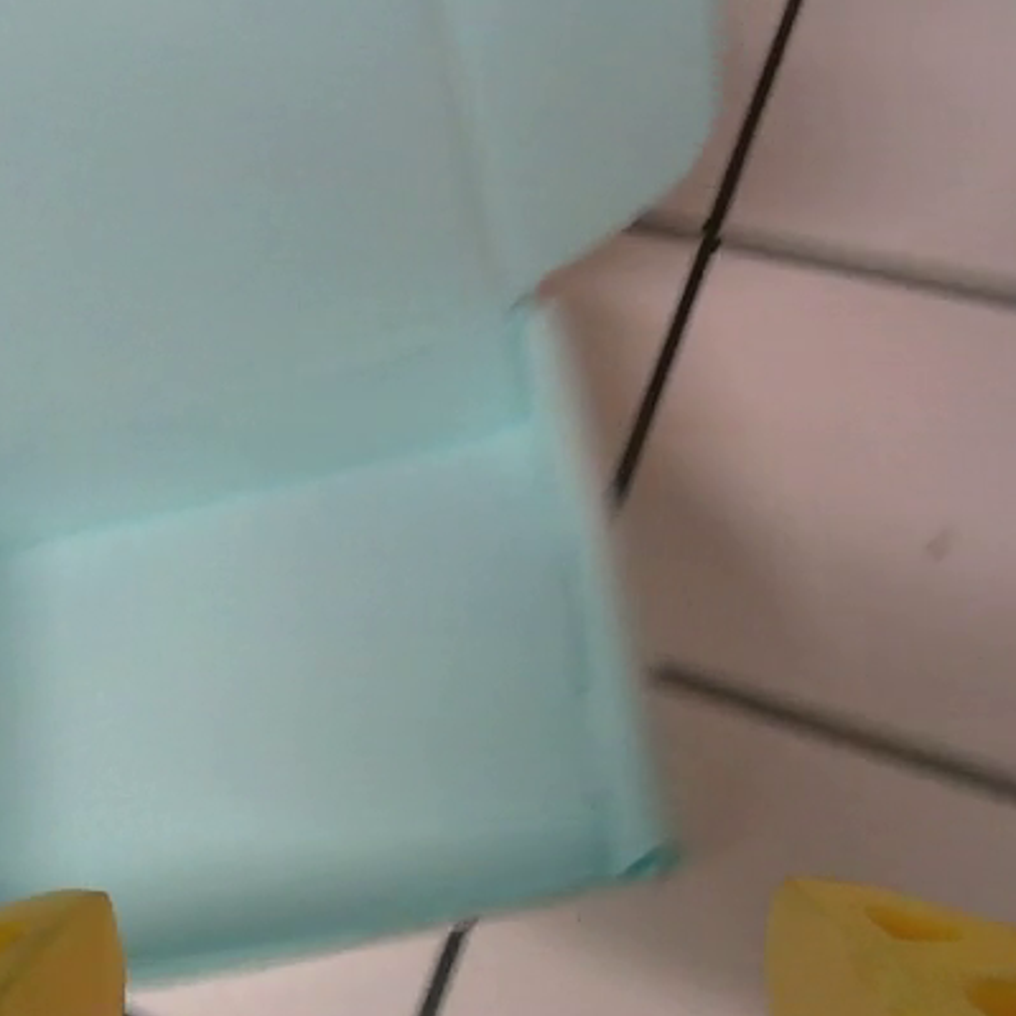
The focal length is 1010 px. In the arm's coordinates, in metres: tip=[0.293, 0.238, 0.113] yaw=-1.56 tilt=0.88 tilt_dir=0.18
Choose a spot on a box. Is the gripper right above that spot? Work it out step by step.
Box: pixel (240, 683)
Spot straight below the gripper: (545, 962)
Error right in the picture ~ -0.061 m
Error up in the picture ~ 0.057 m
Picture right, in the arm's axes = (cos(yaw), sin(yaw)) = (cos(-1.56), sin(-1.56)) = (0.011, -1.000)
Picture up, in the arm's axes = (-sin(yaw), cos(yaw)) = (1.000, 0.011)
Move = error right * picture right + error up * picture up = -0.061 * (0.011, -1.000) + 0.057 * (1.000, 0.011) = (0.056, 0.062) m
New position = tip + move = (0.293, 0.238) + (0.056, 0.062) = (0.349, 0.300) m
Distance to move = sqrt(0.056**2 + 0.062**2) = 0.084 m
Lined up (within 0.02 m)? 0.084 >= 0.02, so no
